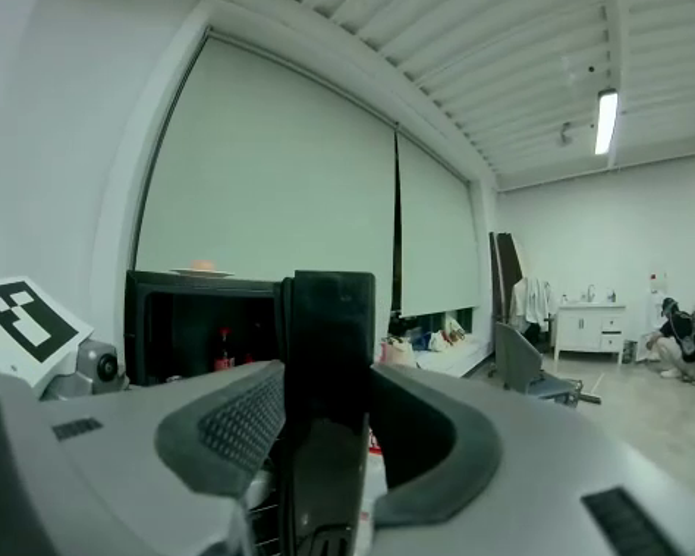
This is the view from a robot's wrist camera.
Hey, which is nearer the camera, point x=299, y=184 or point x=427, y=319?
point x=299, y=184
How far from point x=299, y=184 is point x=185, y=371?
about 1.11 m
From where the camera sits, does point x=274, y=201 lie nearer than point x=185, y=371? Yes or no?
no
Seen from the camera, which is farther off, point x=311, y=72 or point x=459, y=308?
point x=459, y=308
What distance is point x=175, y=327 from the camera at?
about 0.53 m
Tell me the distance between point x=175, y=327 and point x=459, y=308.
about 2.75 m
